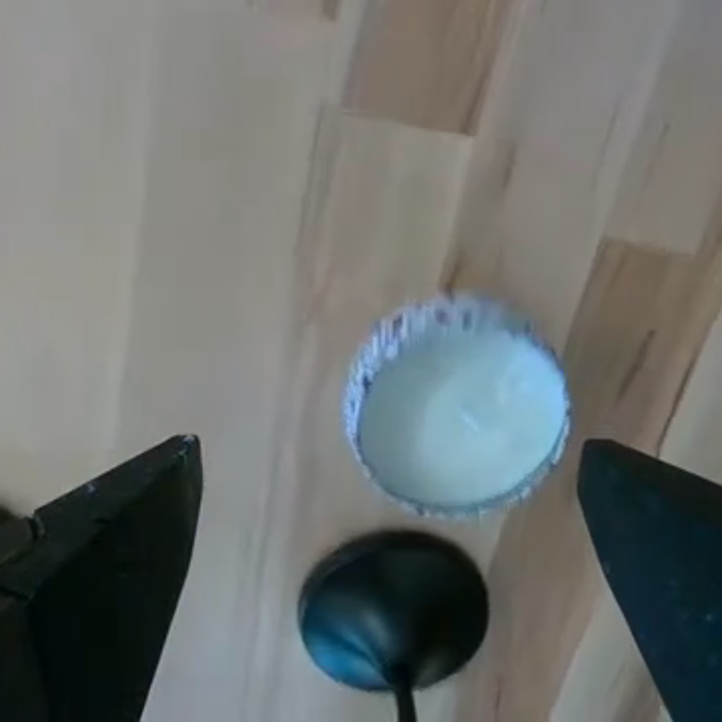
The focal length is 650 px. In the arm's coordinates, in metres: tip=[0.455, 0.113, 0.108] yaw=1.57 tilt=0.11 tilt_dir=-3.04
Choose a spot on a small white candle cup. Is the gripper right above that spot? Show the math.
Small white candle cup: at (460, 410)
Spot straight below the gripper: (384, 379)
Gap right in the picture ≈ 0.021 m
Gap up in the picture ≈ -0.010 m
Picture right, in the arm's axes = (cos(yaw), sin(yaw)) = (cos(1.57), sin(1.57)) = (0.001, 1.000)
Picture up, in the arm's axes = (-sin(yaw), cos(yaw)) = (-1.000, 0.001)
Move = gap right × picture right + gap up × picture up = 0.021 × (0.001, 1.000) + (-0.010) × (-1.000, 0.001) = (0.010, 0.021) m
New position = tip + move = (0.455, 0.113) + (0.010, 0.021) = (0.465, 0.134) m
Length of the move = √(0.010² + 0.021²) = 0.023 m
Lined up (within 0.02 m)? 0.023 ≥ 0.02, so no
